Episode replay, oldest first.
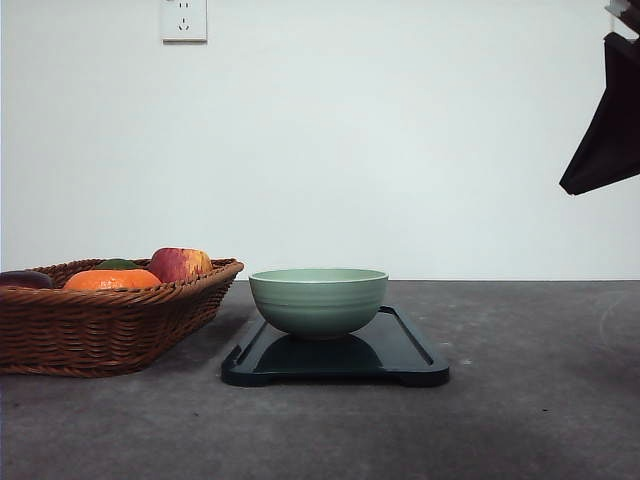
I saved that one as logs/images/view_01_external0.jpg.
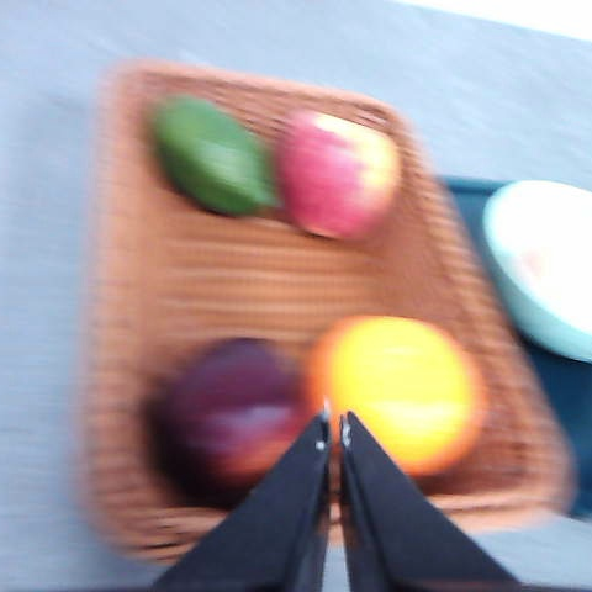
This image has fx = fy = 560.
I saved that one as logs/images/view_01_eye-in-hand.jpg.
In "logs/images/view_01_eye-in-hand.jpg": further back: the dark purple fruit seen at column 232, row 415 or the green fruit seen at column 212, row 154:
the green fruit
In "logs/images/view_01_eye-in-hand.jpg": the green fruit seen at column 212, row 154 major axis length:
92 mm
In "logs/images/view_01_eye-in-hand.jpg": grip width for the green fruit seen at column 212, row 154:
55 mm
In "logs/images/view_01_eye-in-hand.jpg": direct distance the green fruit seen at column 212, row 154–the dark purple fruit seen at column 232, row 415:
172 mm
